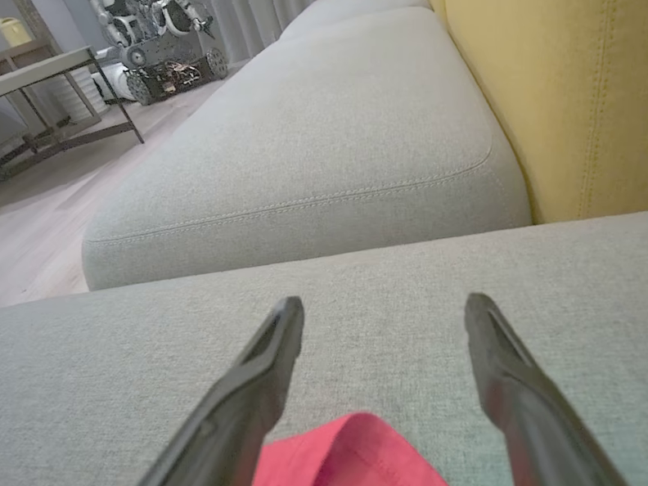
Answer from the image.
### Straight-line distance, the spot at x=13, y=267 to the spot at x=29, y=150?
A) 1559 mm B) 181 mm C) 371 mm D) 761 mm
A

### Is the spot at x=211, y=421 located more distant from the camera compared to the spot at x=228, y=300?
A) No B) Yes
A

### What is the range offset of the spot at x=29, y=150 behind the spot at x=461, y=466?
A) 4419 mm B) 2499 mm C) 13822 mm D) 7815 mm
B

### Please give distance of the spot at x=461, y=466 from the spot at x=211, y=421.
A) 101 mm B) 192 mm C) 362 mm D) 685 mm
A

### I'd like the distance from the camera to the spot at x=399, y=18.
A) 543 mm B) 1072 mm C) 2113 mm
B

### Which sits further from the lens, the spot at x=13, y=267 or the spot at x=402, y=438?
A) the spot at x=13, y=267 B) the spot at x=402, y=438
A

